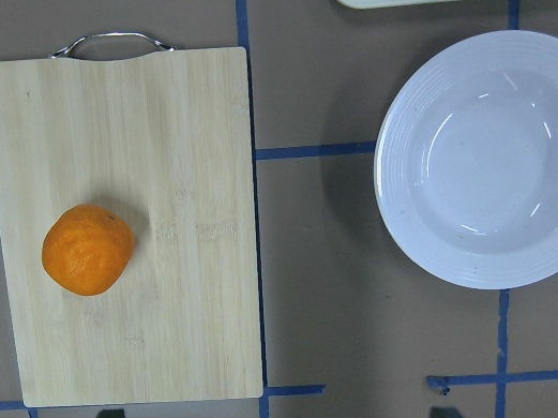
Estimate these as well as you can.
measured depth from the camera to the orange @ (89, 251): 0.410 metres.
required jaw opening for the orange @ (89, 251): 0.071 metres.
